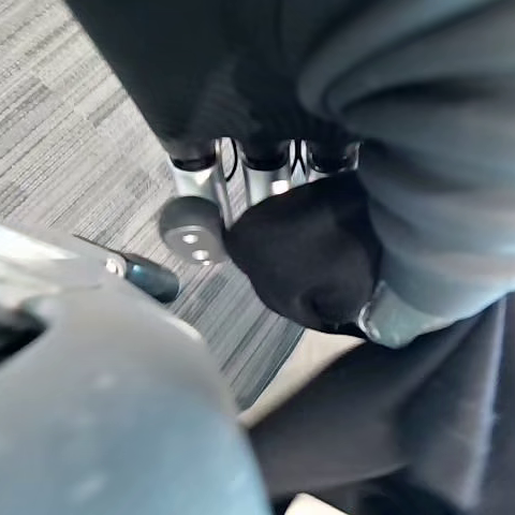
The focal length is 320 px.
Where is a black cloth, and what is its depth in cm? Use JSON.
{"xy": [308, 259], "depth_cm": 10.5}
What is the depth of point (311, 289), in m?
0.108
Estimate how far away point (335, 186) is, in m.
0.102
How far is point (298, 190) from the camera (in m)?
0.107
